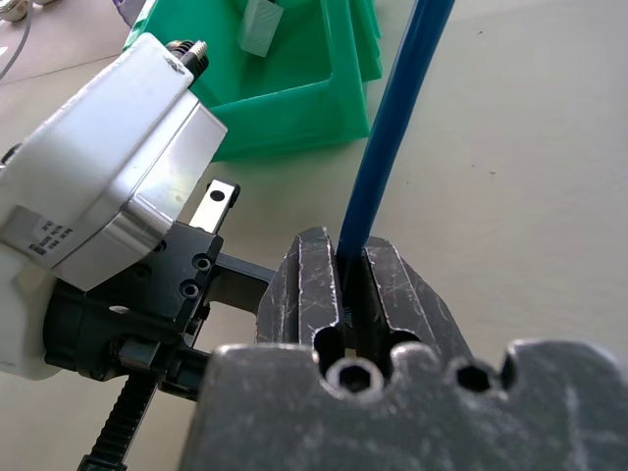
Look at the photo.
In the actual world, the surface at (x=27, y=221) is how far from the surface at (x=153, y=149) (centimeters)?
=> 2.5
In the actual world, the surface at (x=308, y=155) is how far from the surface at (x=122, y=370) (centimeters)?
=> 13.9
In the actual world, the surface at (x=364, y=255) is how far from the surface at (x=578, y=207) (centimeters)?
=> 11.2
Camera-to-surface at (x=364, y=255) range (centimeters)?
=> 8.2
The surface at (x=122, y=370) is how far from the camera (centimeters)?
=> 11.4
